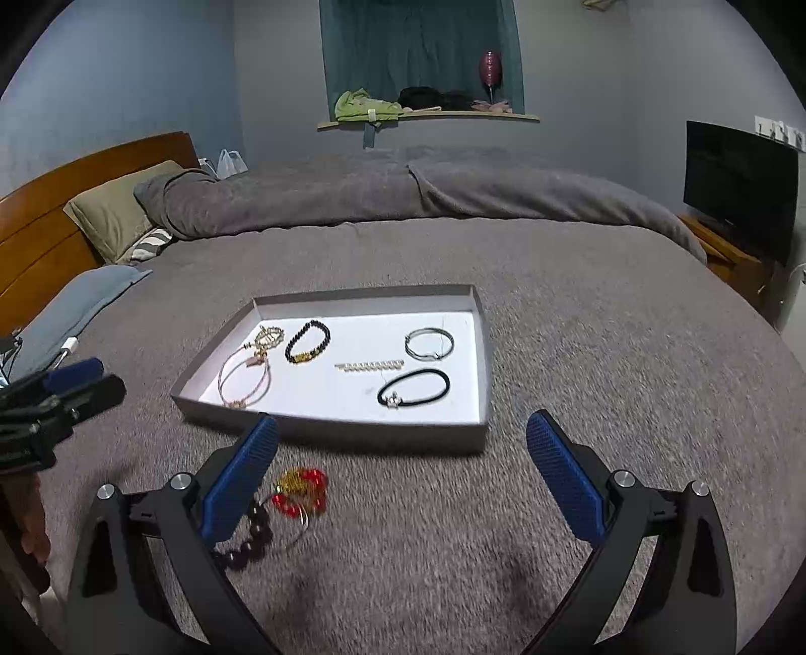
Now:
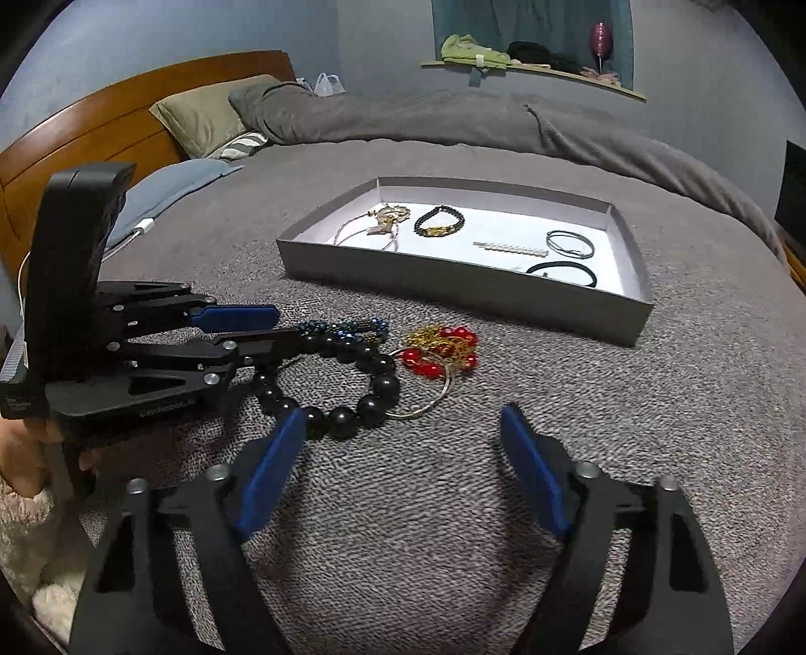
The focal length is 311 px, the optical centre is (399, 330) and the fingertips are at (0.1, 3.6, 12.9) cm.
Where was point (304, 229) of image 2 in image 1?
[191, 374]
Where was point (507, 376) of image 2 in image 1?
[351, 509]
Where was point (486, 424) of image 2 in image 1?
[332, 554]
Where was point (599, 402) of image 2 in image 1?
[433, 522]
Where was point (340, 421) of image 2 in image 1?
[231, 560]
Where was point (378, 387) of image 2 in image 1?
[255, 532]
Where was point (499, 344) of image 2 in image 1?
[347, 480]
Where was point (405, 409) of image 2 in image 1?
[277, 545]
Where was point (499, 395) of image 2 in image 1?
[344, 527]
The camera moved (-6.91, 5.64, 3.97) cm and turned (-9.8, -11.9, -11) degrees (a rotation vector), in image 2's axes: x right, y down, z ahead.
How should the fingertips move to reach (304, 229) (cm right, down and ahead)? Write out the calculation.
In image 1: (191, 374)
Lens distortion: too large to triangulate
Depth by eye ≈ 27.9 cm
Right of the camera ≈ -9.2 cm
Down from the camera ≈ -9.8 cm
From the fingertips = (right, down, depth) - fingertips = (-9.2, -9.8, 27.9) - (0.1, 3.6, 12.9) = (-9.3, -13.4, 15.0) cm
Would the fingertips close on that exact spot? no
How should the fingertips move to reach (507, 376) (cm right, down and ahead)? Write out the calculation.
In image 1: (351, 509)
Lens distortion: too large to triangulate
Depth by eye ≈ 15.8 cm
Right of the camera ≈ 5.8 cm
Down from the camera ≈ 2.5 cm
From the fingertips = (right, down, depth) - fingertips = (5.8, 2.5, 15.8) - (0.1, 3.6, 12.9) = (5.7, -1.1, 2.9) cm
Would the fingertips close on that exact spot? no
